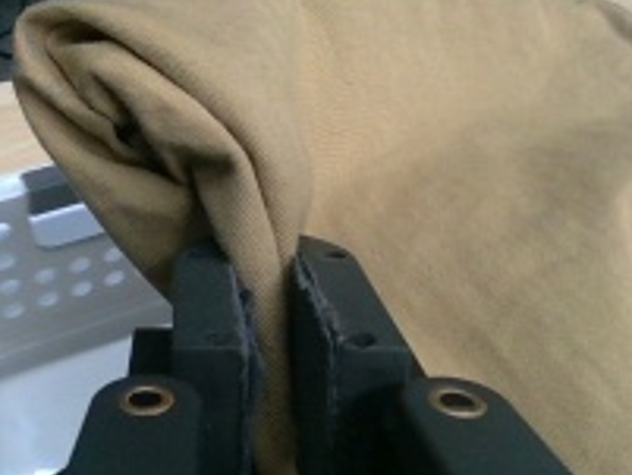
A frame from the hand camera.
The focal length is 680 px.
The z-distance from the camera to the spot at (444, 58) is 175 millimeters.
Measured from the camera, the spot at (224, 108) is 94 millimeters away.
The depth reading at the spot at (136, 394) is 69 millimeters.
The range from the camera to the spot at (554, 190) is 160 millimeters.
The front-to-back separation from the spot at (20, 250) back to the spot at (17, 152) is 127 millimeters.
